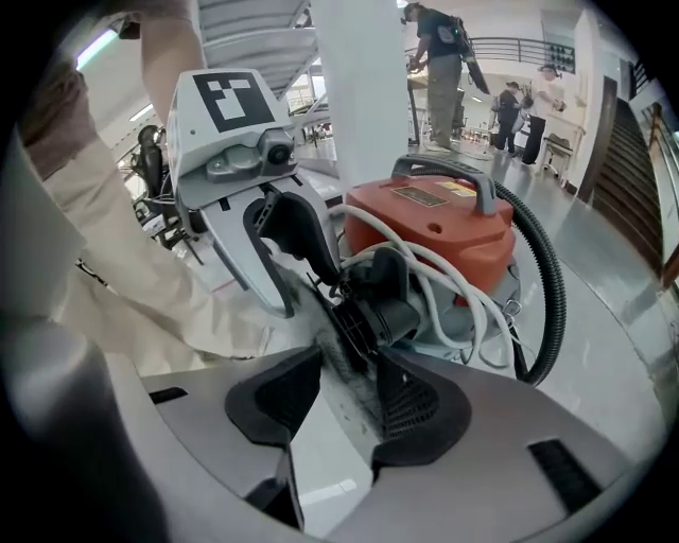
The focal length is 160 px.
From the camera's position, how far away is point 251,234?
0.107 meters

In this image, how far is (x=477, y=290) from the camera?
0.104 metres

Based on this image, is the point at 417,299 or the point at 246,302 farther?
the point at 246,302

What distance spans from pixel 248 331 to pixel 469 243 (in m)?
0.518

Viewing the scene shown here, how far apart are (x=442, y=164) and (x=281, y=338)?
518 millimetres

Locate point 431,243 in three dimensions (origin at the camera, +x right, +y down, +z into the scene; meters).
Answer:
(0.062, -0.020, 0.110)

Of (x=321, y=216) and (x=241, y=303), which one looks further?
(x=241, y=303)

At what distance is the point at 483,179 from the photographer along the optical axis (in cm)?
11.4

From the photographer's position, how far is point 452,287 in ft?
0.344

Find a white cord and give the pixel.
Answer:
(452, 281)

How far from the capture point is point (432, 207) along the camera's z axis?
0.142 metres

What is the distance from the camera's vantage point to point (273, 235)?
0.165m

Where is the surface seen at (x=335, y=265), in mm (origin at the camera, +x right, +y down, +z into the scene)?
(-11, -5, 146)

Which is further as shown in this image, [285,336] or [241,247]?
[285,336]

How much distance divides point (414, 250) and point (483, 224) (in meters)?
0.083

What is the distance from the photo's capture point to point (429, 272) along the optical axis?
0.349 ft

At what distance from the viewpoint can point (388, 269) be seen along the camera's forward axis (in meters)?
0.115

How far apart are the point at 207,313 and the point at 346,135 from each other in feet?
2.478
